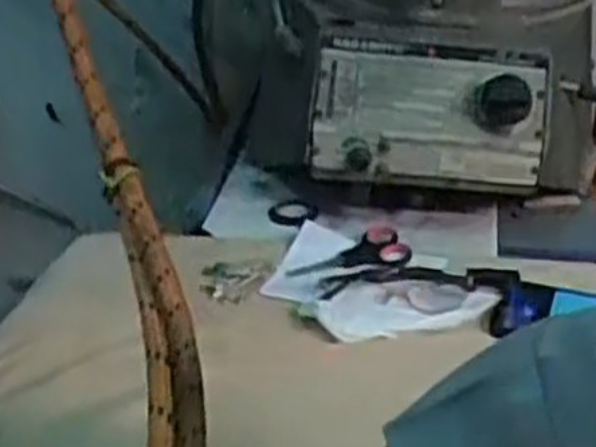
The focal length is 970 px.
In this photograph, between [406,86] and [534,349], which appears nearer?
[534,349]

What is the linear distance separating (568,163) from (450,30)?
179 mm

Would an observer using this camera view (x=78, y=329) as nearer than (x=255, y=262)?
Yes

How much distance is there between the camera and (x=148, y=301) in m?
0.571

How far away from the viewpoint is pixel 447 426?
351 millimetres

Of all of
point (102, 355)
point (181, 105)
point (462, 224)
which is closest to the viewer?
point (102, 355)

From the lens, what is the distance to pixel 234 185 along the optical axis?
107.5cm

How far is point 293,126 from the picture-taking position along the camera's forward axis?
1160 millimetres

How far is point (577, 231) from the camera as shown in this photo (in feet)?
3.596

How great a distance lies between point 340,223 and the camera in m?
1.011

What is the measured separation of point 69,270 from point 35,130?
3.151 feet

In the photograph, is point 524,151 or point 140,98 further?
point 140,98

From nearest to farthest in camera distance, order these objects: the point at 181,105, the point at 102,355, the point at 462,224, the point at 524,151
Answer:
the point at 102,355 < the point at 524,151 < the point at 462,224 < the point at 181,105

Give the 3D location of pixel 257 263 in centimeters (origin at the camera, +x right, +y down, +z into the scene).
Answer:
(-3.7, 3.8, 92.5)

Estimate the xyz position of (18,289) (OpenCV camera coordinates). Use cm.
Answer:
(-52.0, 12.5, 190.1)

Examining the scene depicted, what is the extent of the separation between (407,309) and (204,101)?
0.844m

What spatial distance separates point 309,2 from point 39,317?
419 millimetres

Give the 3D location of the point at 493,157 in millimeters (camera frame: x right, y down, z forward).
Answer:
(186, -63, 908)

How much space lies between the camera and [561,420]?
326mm

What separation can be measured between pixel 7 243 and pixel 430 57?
118.1 centimetres

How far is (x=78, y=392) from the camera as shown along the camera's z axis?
2.497 ft

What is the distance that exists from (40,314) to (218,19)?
31.92 inches

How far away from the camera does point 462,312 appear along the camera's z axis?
82.1cm
